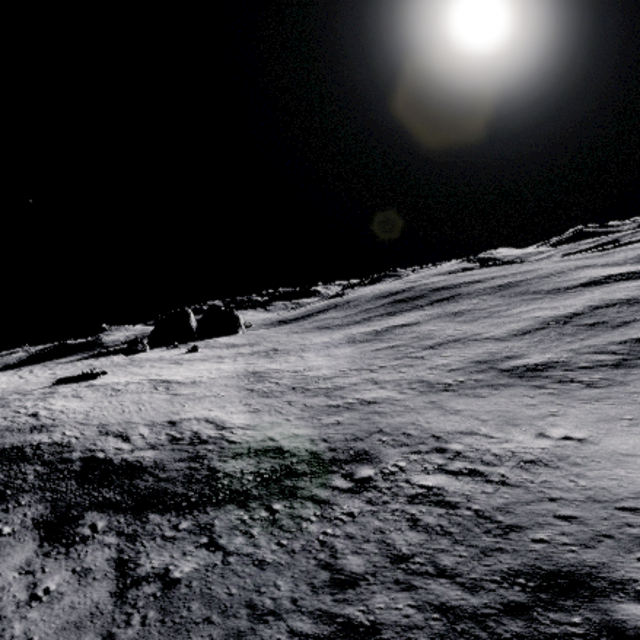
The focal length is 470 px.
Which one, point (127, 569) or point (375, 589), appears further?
point (127, 569)

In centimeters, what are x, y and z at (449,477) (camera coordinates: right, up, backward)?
(552, -655, -1972)

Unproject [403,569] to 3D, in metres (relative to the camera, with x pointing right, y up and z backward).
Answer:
(2.69, -7.75, -15.12)

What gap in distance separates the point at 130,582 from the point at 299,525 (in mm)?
6331

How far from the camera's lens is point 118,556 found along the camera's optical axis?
67.9 ft

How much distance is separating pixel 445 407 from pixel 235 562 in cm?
1494

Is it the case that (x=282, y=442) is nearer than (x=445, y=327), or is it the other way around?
(x=282, y=442)

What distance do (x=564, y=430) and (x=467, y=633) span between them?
478 inches

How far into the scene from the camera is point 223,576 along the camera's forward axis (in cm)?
1753

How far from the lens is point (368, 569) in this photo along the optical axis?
15658mm

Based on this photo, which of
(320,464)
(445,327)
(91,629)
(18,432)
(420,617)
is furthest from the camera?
(445,327)

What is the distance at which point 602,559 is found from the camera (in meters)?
12.7

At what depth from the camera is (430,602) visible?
13.4 m

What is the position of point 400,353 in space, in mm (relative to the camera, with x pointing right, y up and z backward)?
(8416, -3377, -47699)

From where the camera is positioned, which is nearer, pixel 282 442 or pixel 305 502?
pixel 305 502

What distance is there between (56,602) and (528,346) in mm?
33790

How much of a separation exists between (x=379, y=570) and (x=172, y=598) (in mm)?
7184

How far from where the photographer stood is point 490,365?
34.8m

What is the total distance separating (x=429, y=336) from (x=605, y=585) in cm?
4334

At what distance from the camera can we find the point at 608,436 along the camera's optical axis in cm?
1933

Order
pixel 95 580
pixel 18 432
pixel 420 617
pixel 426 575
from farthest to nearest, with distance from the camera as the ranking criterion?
pixel 18 432
pixel 95 580
pixel 426 575
pixel 420 617

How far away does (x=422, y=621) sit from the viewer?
42.1 feet

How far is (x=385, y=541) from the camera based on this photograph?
16.7m
